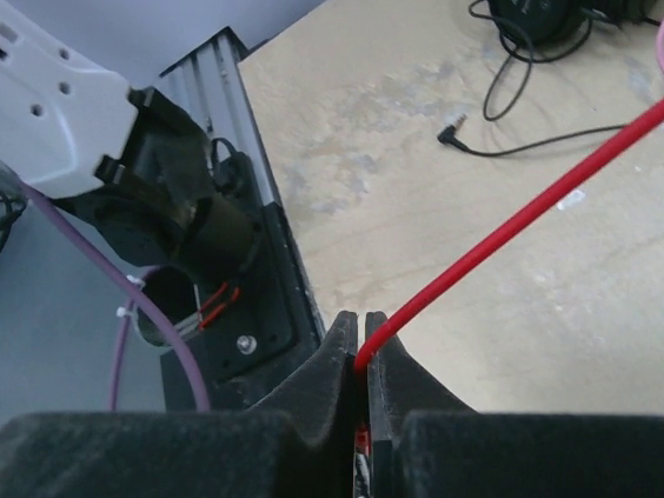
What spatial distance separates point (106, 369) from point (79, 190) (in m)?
0.207

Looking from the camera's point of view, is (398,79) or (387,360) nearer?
(387,360)

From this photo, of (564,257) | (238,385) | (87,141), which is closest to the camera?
(87,141)

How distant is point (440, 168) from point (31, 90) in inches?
9.70

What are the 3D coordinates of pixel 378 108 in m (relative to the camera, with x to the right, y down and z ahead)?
(0.039, -0.114, 0.422)

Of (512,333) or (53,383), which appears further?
(53,383)

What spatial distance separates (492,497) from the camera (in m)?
0.030

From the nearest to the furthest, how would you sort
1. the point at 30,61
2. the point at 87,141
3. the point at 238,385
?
the point at 30,61 → the point at 87,141 → the point at 238,385

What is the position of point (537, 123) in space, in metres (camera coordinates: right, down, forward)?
(0.140, -0.086, 0.341)

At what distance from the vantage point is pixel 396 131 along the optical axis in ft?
1.315

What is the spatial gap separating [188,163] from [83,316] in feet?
0.792

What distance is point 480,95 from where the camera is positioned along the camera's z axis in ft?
1.230

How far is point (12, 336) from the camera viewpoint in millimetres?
517

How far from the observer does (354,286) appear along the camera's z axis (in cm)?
35.5

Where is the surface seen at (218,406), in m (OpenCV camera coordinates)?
(-0.079, 0.110, 0.359)

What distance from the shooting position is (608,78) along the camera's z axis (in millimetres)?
329

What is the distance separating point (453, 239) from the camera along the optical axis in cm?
33.4

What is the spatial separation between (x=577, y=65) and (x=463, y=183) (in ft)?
0.373

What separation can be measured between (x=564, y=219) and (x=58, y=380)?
16.85 inches

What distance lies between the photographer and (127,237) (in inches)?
12.11

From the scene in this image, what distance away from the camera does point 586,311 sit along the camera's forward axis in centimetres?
27.2

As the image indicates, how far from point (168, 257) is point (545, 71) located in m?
0.287

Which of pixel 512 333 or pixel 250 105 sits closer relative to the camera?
pixel 512 333
